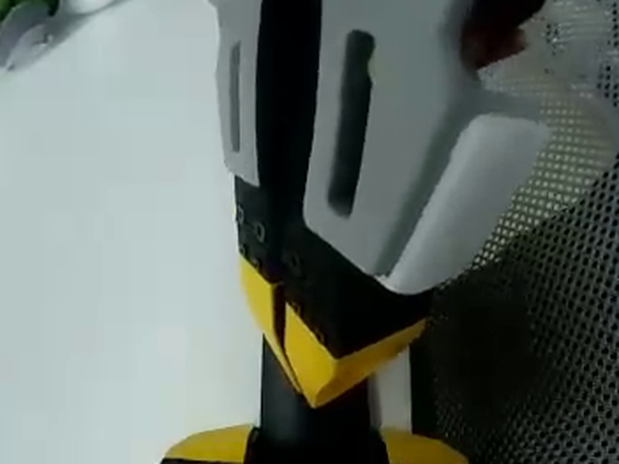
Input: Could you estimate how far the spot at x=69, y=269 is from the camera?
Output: Around 0.17 metres.
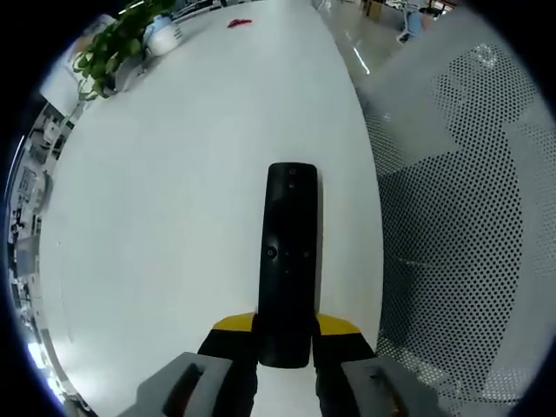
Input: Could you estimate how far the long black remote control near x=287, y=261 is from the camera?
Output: Around 0.11 metres.
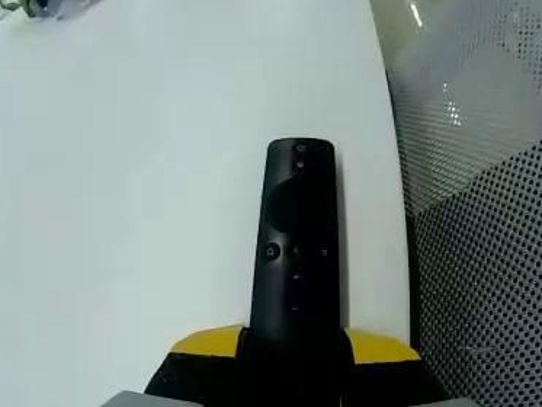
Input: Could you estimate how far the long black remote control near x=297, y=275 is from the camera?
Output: Around 0.11 metres.
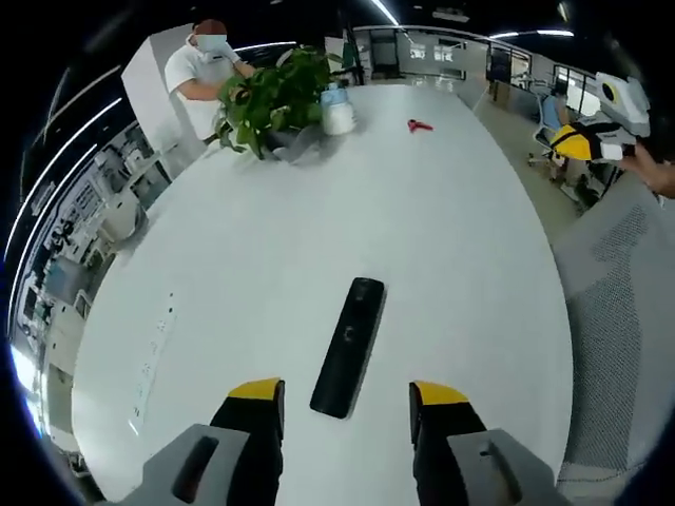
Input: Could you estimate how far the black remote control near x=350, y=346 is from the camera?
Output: Around 0.21 metres.
